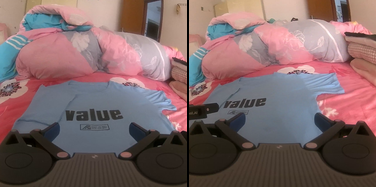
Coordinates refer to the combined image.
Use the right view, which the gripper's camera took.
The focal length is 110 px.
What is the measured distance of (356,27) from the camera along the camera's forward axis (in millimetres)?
487

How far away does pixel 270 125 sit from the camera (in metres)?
0.269

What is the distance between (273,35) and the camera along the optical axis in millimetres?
522

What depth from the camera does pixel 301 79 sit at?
458 millimetres

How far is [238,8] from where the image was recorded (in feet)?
5.061

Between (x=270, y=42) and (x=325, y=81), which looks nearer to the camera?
(x=325, y=81)

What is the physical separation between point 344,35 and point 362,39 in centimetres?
18.5

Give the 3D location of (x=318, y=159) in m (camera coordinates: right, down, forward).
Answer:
(0.019, 0.035, 0.047)

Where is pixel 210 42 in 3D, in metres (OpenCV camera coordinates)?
(-0.470, -0.326, 0.533)

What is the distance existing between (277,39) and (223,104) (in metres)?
0.412

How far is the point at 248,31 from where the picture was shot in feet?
1.886

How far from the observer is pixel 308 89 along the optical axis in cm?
38.5

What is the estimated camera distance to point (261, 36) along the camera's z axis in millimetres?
528

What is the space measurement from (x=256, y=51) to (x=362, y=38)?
1.785 ft

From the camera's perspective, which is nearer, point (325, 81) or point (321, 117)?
point (321, 117)

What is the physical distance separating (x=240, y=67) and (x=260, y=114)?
1.196 feet

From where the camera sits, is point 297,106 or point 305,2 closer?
point 297,106

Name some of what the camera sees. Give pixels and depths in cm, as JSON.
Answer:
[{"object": "light blue T-shirt", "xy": [277, 97], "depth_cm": 37.2}]
